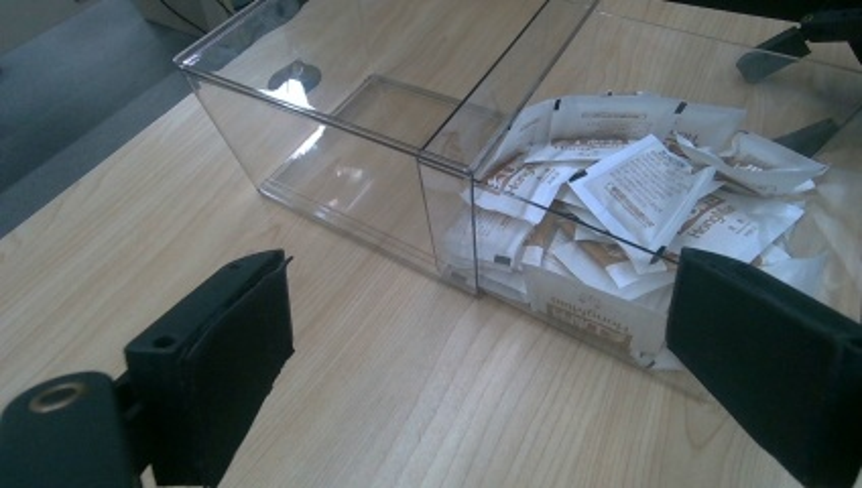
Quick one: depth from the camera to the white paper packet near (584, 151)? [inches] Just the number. 9.7
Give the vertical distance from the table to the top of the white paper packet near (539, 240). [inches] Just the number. 2.1
